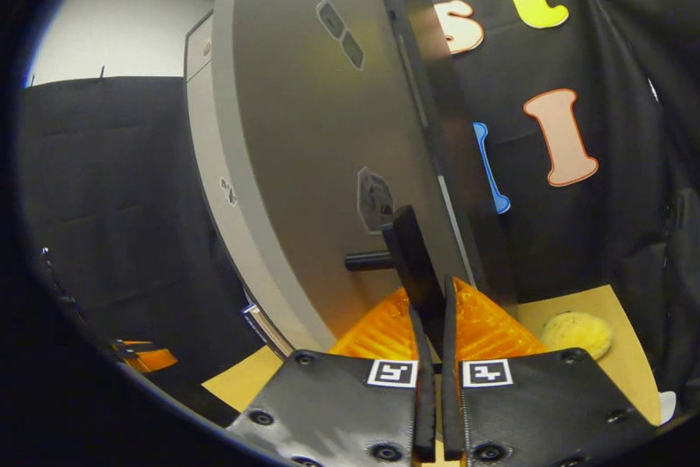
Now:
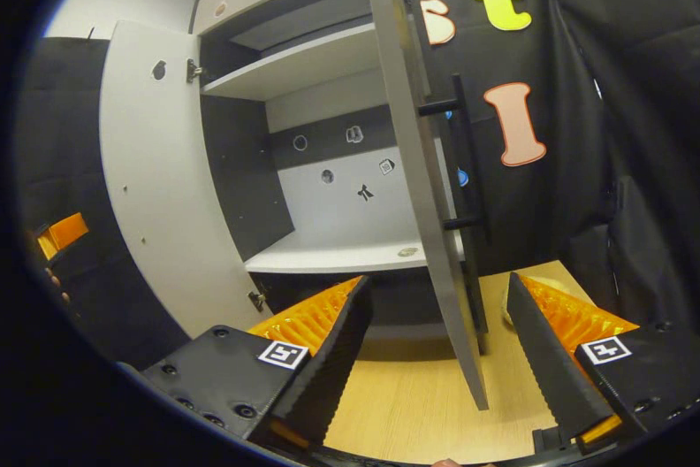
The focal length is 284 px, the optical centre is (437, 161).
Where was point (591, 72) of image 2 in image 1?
[644, 70]
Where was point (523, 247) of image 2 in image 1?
[571, 272]
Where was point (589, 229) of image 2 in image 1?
[645, 249]
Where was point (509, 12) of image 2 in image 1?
[542, 7]
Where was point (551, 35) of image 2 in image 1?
[594, 30]
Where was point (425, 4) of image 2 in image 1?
[443, 7]
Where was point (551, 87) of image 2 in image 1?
[600, 91]
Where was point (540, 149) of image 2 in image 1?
[592, 165]
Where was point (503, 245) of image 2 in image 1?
[551, 270]
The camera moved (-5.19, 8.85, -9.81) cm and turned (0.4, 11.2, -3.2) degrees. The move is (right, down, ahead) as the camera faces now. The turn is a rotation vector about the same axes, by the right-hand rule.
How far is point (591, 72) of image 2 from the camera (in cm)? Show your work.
Match in image 1: (644, 70)
Lens distortion: too large to triangulate
Depth ≈ 88.0 cm
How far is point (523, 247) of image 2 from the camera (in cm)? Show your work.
Match in image 1: (571, 272)
Lens distortion: too large to triangulate
Depth ≈ 101.2 cm
